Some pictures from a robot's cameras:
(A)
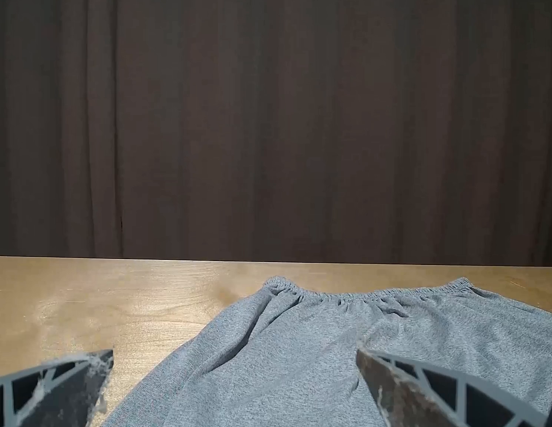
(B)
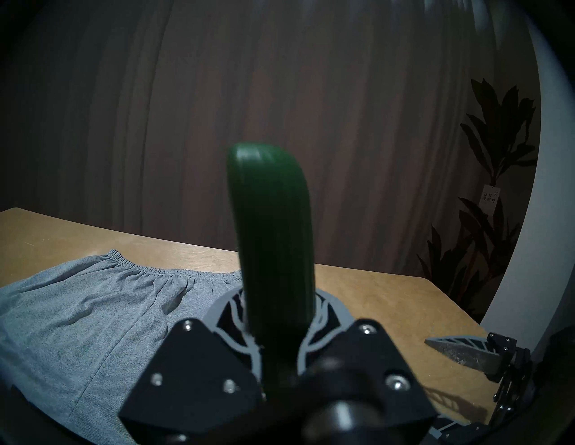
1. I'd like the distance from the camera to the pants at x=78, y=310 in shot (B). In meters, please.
0.218 m
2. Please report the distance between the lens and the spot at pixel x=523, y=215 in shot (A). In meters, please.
1.221 m
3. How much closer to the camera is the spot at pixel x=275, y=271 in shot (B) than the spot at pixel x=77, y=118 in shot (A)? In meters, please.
0.937 m
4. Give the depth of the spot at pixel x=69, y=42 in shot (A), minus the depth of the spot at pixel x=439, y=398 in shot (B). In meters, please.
0.771 m
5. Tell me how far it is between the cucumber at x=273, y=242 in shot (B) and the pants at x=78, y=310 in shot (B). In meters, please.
0.305 m
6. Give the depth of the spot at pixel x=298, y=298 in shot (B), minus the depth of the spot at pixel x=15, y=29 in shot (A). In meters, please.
-0.863 m
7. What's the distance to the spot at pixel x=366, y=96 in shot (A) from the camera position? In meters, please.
1.130 m
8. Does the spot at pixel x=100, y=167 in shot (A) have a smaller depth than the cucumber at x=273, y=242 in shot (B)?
No
